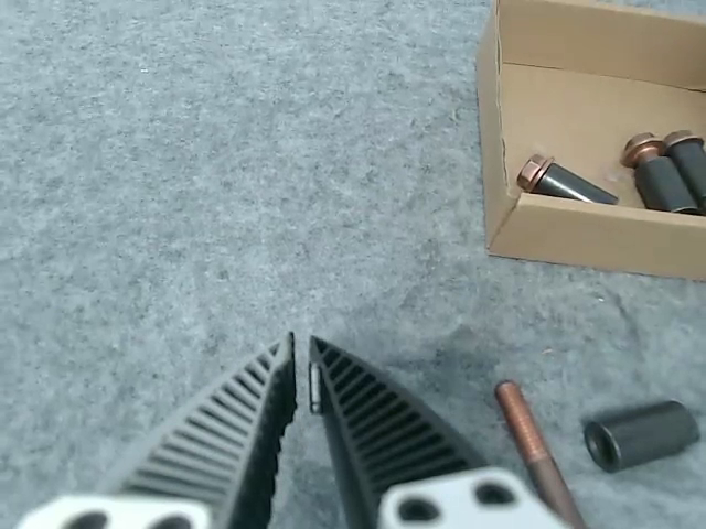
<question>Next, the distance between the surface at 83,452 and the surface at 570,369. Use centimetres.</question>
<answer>around 18.4 centimetres</answer>
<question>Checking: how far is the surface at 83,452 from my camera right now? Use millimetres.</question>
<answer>around 173 millimetres</answer>
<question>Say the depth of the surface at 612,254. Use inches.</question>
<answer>around 8.6 inches</answer>
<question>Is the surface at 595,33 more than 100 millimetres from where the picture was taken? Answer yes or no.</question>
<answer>yes</answer>
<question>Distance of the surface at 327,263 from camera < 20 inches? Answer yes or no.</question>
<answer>yes</answer>
